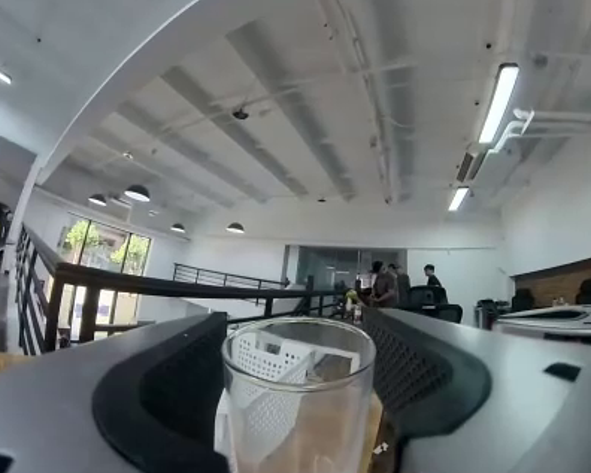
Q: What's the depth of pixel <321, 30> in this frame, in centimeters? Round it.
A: about 176cm
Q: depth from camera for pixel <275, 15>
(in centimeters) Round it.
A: about 165cm
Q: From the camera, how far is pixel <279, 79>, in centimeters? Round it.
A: about 255cm
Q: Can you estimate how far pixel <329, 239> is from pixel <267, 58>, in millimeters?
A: about 4831mm
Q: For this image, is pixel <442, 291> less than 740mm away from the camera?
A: no
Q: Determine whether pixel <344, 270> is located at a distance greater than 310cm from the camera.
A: yes
